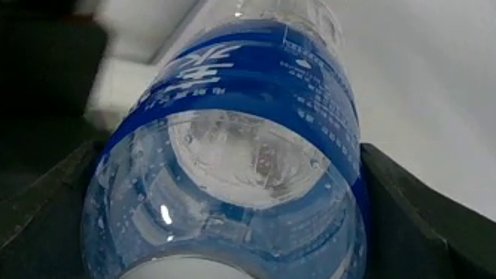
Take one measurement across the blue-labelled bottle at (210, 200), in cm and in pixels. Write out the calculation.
Physical span: about 5.3 cm
Edges: (89, 190), (365, 215)
Span in the image = sqrt((365 - 89)^2 + (215 - 190)^2) = 277 px
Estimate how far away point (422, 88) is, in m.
0.592
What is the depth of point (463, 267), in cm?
7.4
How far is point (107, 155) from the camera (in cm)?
11.2
